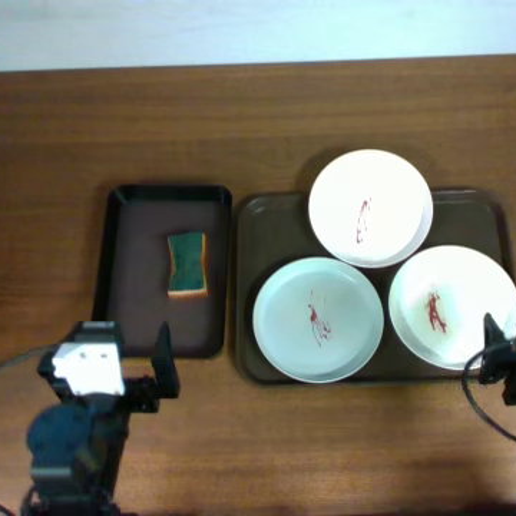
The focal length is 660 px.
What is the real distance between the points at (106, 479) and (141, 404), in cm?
9.8
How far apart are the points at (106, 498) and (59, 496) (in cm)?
6.4
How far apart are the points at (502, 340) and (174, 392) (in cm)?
36.5
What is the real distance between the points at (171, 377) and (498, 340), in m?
0.355
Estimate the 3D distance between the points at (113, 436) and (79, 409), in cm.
8.3
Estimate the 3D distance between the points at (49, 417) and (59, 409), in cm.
1.1
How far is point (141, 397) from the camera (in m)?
0.705
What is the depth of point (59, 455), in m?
0.565
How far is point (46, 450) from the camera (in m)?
0.568
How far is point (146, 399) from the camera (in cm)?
70.7
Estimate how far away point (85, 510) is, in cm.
62.1
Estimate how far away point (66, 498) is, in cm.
59.6
